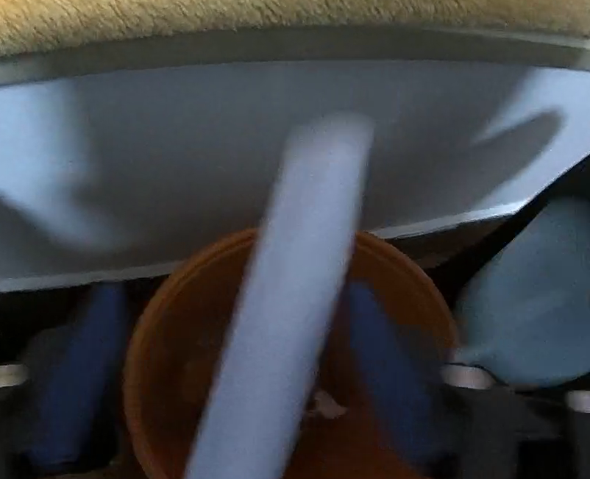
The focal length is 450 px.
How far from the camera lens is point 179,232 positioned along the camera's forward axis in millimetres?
379

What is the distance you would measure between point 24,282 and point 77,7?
388 millimetres

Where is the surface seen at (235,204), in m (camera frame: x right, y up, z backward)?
(-0.046, 0.027, -0.347)

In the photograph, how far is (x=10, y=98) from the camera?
170mm

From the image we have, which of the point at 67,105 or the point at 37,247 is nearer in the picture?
the point at 67,105

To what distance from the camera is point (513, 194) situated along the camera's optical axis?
52.8cm

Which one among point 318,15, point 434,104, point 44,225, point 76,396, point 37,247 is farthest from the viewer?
point 37,247

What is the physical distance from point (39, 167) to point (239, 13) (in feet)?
0.561

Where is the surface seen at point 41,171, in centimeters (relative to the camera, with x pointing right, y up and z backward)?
(-14.9, 3.7, -23.6)

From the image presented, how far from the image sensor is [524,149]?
1.279 ft

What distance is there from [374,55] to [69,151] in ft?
0.552

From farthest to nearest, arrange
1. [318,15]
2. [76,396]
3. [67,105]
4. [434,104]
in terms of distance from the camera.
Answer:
[434,104] > [67,105] > [318,15] > [76,396]

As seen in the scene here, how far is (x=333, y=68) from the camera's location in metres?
0.216

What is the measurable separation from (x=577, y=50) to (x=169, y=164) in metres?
0.260

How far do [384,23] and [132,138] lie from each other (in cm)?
14.8

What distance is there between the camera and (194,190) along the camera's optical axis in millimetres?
309

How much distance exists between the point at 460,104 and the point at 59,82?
0.240 m

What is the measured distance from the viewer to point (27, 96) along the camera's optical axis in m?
0.173

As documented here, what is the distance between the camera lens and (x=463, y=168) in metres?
0.397

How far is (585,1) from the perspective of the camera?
16.3 centimetres

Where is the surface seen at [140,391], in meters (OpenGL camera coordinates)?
(-0.093, -0.097, -0.261)

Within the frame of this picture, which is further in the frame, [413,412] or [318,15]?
[318,15]

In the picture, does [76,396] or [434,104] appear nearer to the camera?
[76,396]
